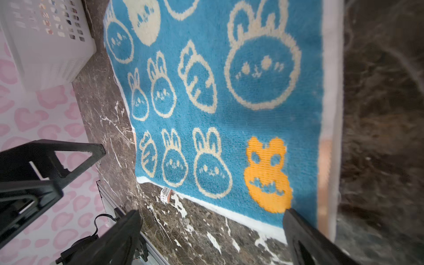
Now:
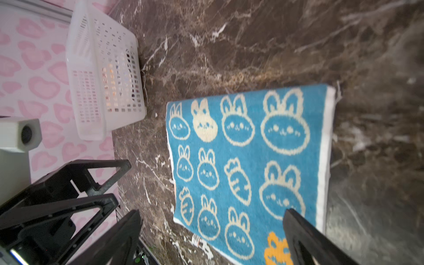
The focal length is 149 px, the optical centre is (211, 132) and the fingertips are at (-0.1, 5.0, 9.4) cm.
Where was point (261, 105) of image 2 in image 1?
out of view
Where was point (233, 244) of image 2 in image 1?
[205, 182]
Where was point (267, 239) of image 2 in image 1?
[246, 153]
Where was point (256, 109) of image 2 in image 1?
out of view
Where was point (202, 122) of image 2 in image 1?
[139, 11]
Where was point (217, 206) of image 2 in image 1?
[180, 136]
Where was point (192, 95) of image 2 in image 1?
out of view
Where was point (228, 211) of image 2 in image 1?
[192, 137]
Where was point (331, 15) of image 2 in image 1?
out of view
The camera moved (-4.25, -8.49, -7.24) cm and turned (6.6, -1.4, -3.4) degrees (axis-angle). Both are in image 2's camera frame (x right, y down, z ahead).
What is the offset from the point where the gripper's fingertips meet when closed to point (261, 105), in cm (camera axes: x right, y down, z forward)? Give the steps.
In image 1: out of view, so can't triangulate
Depth ≈ 16.5 cm
Right of the camera ≈ 5.6 cm
Down from the camera ≈ -2.8 cm
From the fingertips = (right, down, depth) - fingertips = (5.6, -2.8, 16.5) - (-0.1, 5.0, 9.4) = (5.7, -7.8, 7.1) cm
Is that point where the fingertips would close? no
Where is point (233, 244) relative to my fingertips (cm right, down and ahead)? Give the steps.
In image 1: (205, 182)
Lens distortion: small, but non-square pixels can throw off triangulation
Depth ≈ 23.0 cm
Right of the camera ≈ 3.5 cm
Down from the camera ≈ 16.2 cm
From the fingertips = (right, down, depth) - fingertips = (3.5, 16.2, 23.0) - (-0.1, 5.0, 9.4) = (3.6, 11.2, 13.6) cm
Is that point where the fingertips would close? no
